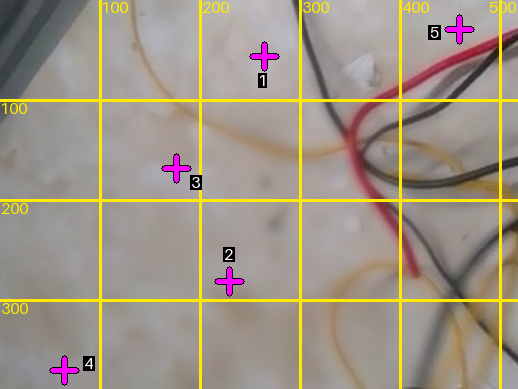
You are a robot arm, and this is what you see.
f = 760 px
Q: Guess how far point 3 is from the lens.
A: 33.8 centimeters
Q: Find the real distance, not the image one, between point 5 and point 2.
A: 16.2 centimeters
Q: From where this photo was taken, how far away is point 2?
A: 33.6 centimeters
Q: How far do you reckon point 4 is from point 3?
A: 20.2 centimeters
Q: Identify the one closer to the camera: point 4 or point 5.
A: Point 5
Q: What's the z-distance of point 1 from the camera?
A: 28.0 centimeters
